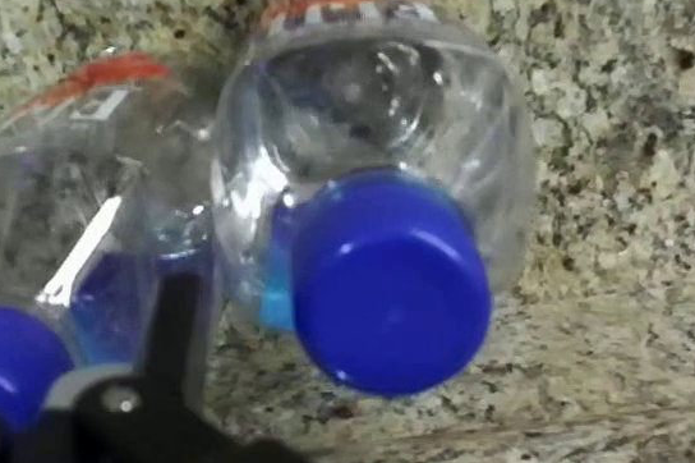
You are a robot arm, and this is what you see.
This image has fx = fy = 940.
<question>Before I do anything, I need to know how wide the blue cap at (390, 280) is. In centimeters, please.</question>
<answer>2.8 centimeters</answer>
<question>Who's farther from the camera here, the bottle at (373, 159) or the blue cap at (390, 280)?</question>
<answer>the bottle</answer>
